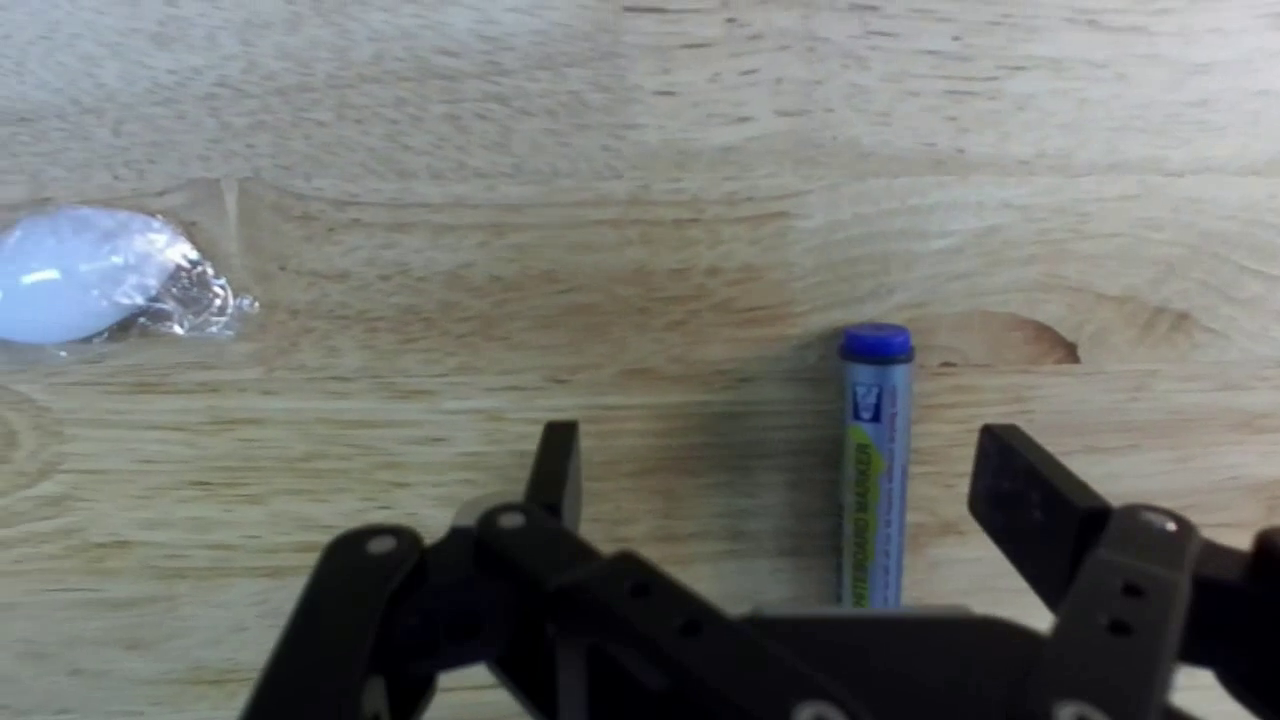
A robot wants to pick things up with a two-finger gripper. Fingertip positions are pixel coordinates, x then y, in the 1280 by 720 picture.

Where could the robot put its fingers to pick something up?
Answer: [[795, 468], [930, 458]]

